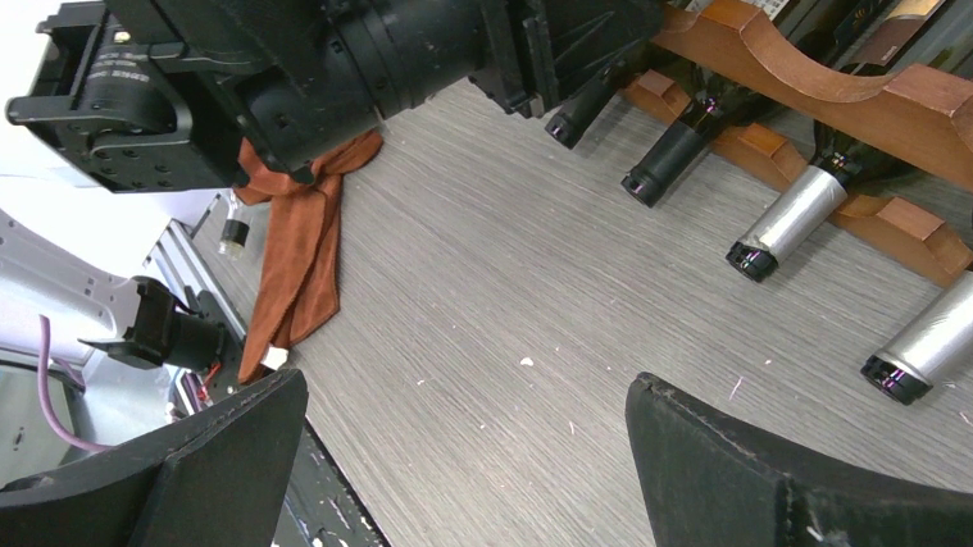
Q1. Would the centre of the photo get closer to the labelled bottle at (821, 37) if the labelled bottle at (821, 37) were nudged slightly leftward?
A) no
B) yes
A1. B

Q2. Holding the gripper still, which way must the labelled bottle at (821, 37) be shifted, left or right as the camera sees it, to end up at the gripper?
A) right
B) left
A2. B

